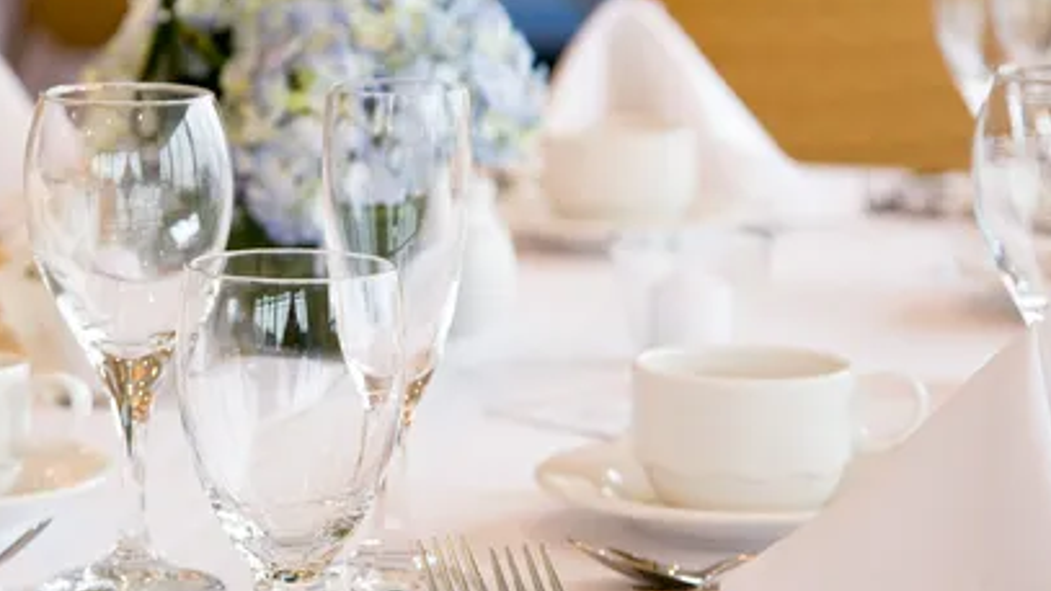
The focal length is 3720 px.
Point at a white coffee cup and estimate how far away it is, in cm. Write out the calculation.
Location: (757, 424)
Endpoints: (631, 432), (925, 414)
Size in the image = sqrt((925 - 631)**2 + (432 - 414)**2) = 295 px
Actual size ~ 10.8 cm
Depth = focal length * actual size / size in the image = 3720 * 10.8 / 295 = 136.2 cm
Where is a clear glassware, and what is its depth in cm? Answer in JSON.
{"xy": [130, 274], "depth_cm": 132.7}
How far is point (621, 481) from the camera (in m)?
1.419
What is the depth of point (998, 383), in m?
1.251
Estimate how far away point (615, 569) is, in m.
1.311
